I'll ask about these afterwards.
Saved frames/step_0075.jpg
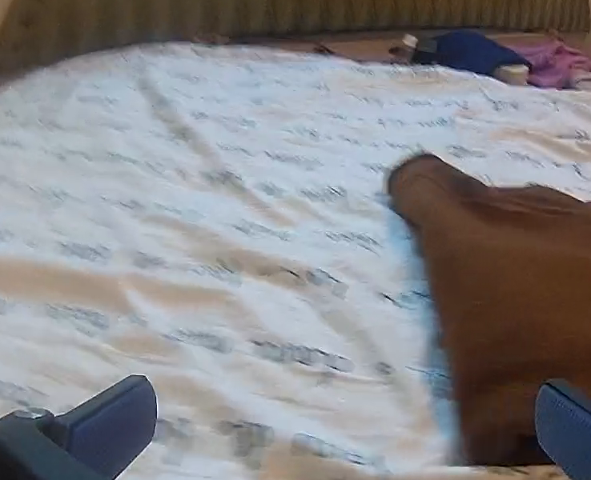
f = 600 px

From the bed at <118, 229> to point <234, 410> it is 18.2 cm.
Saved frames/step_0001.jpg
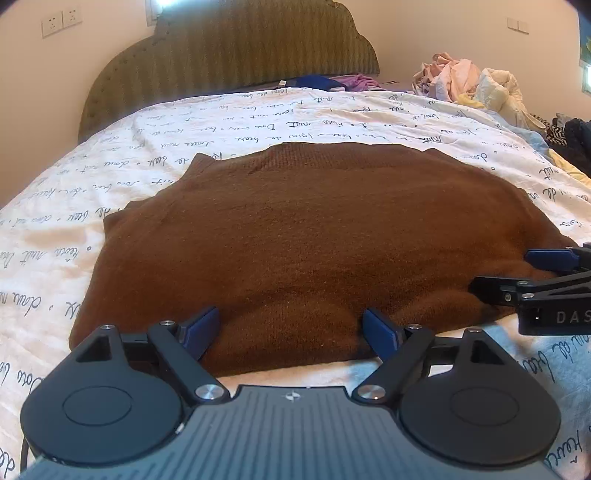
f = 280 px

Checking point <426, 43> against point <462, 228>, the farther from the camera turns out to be point <426, 43>.
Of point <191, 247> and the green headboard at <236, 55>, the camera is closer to point <191, 247>.
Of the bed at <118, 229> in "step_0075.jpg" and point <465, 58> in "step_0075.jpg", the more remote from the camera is point <465, 58> in "step_0075.jpg".
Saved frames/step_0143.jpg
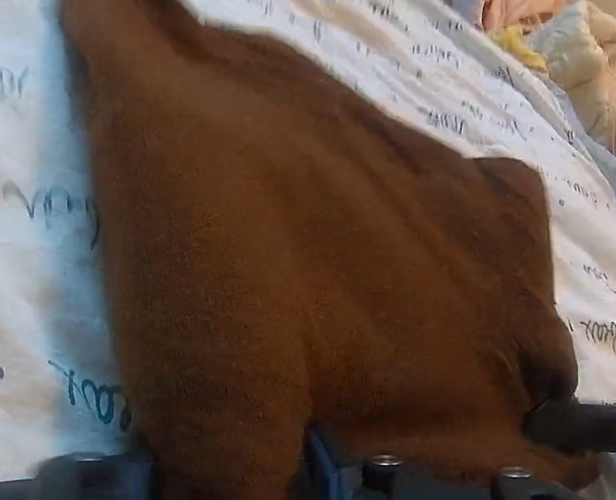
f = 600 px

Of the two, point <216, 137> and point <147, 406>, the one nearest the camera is point <147, 406>.
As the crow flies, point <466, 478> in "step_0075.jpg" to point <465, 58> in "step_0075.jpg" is 109.7 cm.
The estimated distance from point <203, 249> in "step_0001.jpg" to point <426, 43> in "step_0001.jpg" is 227.1 cm.
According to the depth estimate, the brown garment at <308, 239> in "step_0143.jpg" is 17.8 cm from the camera.
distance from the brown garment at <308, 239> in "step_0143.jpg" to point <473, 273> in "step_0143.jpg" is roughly 8.4 cm
